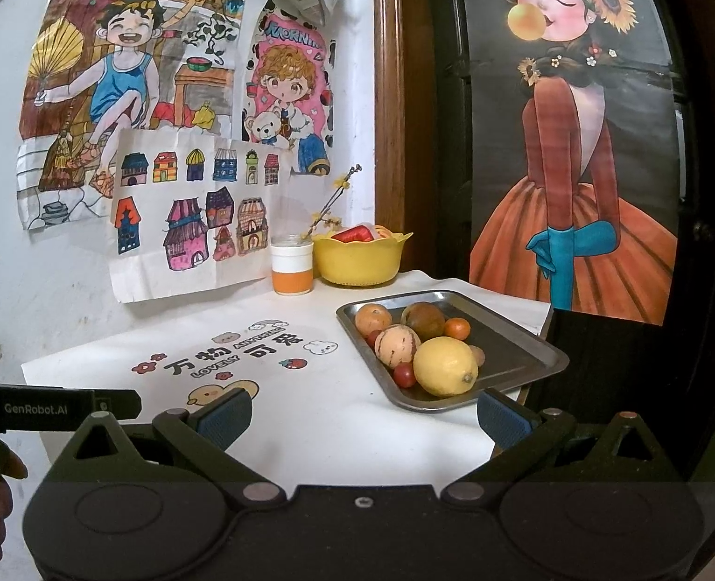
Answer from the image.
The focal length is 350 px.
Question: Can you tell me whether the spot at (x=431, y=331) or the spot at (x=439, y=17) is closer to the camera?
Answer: The spot at (x=431, y=331).

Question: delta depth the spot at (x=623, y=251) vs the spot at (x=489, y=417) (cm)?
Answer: Roughly 59.7 cm.

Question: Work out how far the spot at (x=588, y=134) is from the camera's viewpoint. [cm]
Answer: Roughly 69.0 cm.

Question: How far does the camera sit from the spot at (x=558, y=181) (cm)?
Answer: Roughly 76.8 cm.

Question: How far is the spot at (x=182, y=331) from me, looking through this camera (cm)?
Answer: Roughly 45.6 cm.

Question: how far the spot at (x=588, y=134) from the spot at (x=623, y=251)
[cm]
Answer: Roughly 31.9 cm.

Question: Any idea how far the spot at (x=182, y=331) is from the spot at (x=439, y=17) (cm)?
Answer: Roughly 108.1 cm.

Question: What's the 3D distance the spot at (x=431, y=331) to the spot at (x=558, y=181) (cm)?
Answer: Roughly 67.2 cm.

